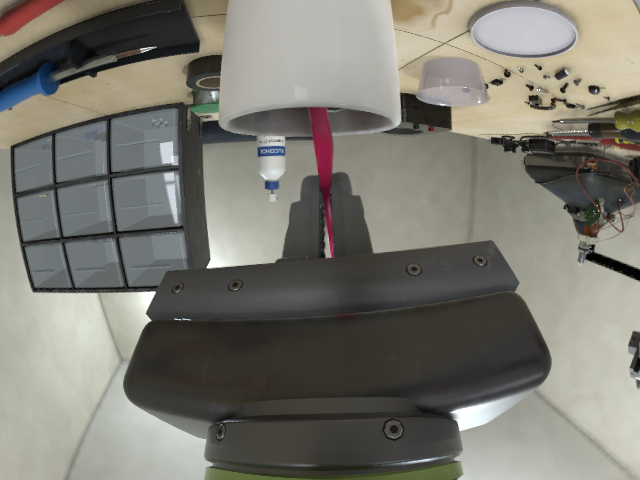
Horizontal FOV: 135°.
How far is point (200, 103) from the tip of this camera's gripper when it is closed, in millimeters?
247

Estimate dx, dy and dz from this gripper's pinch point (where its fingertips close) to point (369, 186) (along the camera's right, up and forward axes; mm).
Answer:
(391, 396, 1958)

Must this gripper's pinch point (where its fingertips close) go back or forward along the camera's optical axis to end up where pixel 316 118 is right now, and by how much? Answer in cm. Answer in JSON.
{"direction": "back", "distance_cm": 4.3}

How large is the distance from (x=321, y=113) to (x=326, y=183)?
3.8cm

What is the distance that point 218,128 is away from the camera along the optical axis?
140.9 cm

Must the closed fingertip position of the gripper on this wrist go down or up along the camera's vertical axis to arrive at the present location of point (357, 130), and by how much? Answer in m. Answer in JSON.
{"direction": "up", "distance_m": 0.028}

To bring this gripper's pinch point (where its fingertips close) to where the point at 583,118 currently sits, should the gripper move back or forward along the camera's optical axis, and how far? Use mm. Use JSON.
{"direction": "forward", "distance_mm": 64}

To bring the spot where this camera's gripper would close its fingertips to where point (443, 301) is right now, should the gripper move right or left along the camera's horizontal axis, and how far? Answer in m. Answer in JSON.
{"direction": "right", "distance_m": 0.027}

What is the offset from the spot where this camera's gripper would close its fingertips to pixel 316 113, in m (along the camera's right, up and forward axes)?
(-0.006, 0.027, -0.044)

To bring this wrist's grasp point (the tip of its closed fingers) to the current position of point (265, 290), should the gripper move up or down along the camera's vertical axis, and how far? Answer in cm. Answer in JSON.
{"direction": "down", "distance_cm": 4.5}

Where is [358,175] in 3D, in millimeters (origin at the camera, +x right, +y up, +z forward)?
(302, 505, 2075)

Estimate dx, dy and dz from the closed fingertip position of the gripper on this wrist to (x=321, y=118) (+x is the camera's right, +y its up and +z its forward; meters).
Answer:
(-0.003, 0.026, -0.043)

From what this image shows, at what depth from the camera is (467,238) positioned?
8.174 feet

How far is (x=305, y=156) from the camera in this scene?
76.69 inches

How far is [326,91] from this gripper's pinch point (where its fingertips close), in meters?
0.088

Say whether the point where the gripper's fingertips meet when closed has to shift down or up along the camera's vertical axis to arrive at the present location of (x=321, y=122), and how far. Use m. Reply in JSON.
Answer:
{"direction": "up", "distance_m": 0.024}

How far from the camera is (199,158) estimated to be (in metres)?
0.472

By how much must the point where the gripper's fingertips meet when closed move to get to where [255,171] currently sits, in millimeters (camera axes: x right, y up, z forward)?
(-472, 466, 1733)
